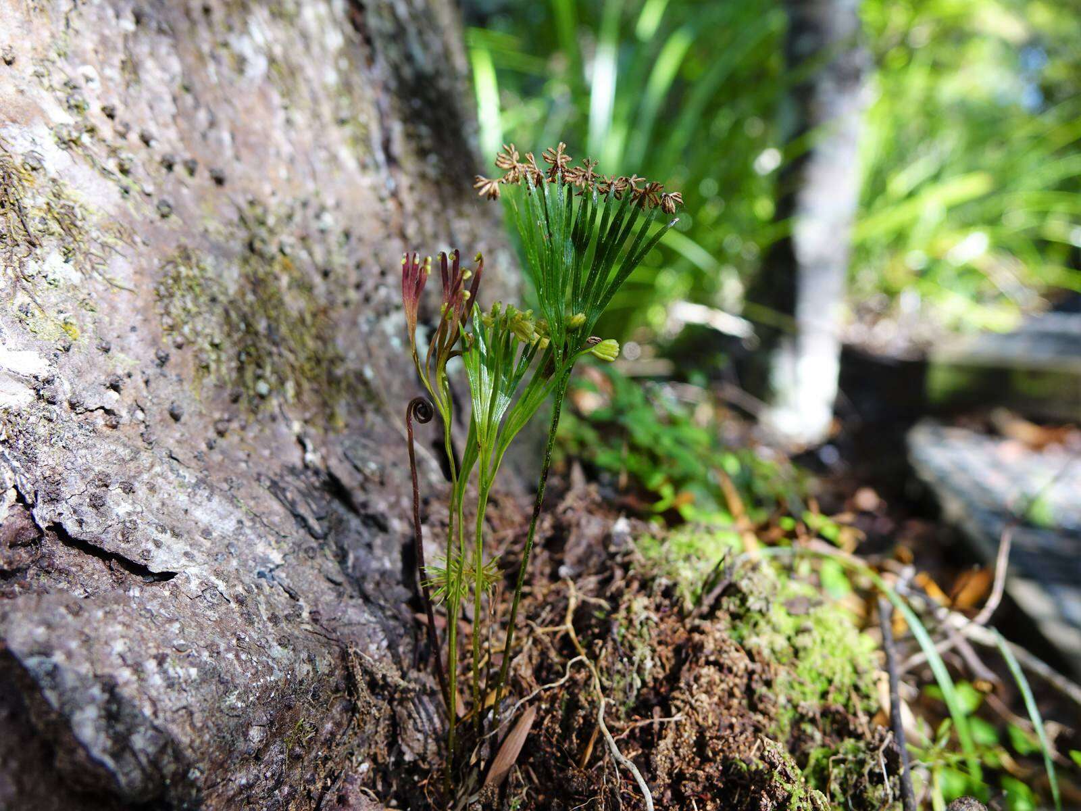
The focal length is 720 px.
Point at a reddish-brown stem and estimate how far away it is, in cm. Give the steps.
Location: (423, 416)
Endpoints: (412, 399), (448, 706)
Apparent size = √((448 − 412)² + (706 − 399)²) = 309 px
Real size ≈ 7.4 cm
Depth = focal length × real size ÷ apparent size = 720 × 7.4 ÷ 309 = 17.2 cm
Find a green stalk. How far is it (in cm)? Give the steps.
Location: (528, 546)
Endpoints: (492, 724), (567, 371)
Apparent size = √((567 − 492)² + (724 − 371)²) = 361 px
Real size ≈ 8.2 cm
Depth = focal length × real size ÷ apparent size = 720 × 8.2 ÷ 361 = 16.4 cm
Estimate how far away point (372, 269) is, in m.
0.25
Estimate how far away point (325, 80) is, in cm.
24.8
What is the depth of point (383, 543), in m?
0.22
